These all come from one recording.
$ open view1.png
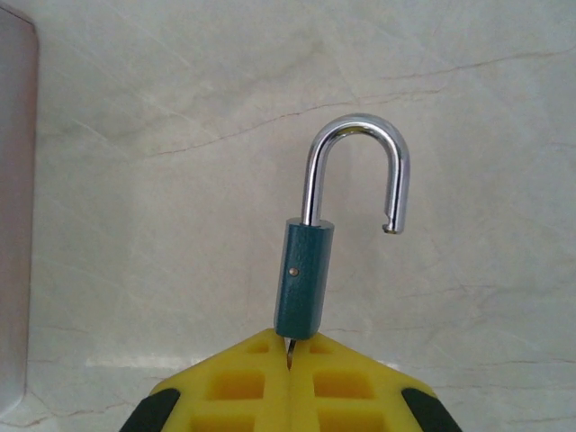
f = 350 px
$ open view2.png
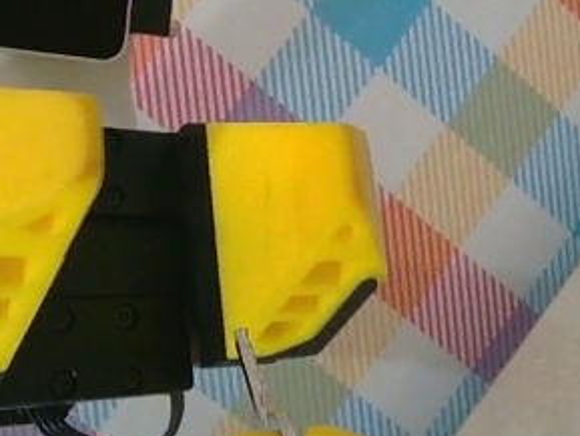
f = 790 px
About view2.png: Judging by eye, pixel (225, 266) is 18.4cm from the camera.
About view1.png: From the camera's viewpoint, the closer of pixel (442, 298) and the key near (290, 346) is the key near (290, 346).
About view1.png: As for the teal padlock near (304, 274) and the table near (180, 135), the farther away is the table.
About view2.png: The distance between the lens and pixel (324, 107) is 75.7cm.
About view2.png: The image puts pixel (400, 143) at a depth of 77.3cm.
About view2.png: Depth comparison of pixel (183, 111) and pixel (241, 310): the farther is pixel (183, 111).
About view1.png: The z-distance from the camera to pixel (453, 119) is 13.1cm.
